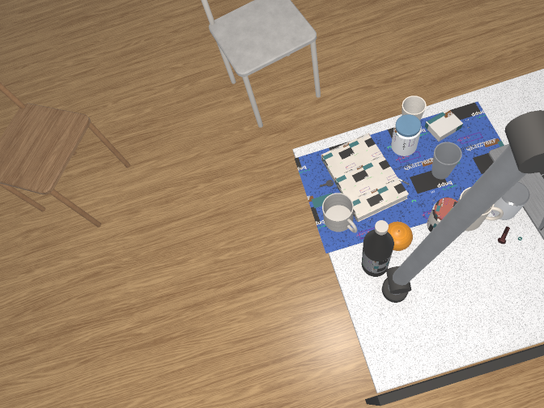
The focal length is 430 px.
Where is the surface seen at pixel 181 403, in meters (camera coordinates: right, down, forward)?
(-0.403, 0.892, 1.947)

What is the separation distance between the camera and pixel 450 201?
45.97 inches

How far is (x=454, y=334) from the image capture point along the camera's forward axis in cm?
114.5

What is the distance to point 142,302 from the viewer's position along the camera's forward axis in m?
2.174

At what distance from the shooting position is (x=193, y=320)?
2.094m

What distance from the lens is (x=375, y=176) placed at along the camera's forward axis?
4.376ft

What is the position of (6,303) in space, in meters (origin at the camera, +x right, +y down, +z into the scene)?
(-1.390, 0.523, 2.293)

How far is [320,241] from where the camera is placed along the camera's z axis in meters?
2.154

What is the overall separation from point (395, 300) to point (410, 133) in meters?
0.484

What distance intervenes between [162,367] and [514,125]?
6.240ft

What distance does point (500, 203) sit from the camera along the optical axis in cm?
118.5

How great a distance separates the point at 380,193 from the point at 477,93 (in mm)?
508

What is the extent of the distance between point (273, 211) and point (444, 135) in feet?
3.536

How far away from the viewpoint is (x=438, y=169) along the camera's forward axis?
1.278 meters
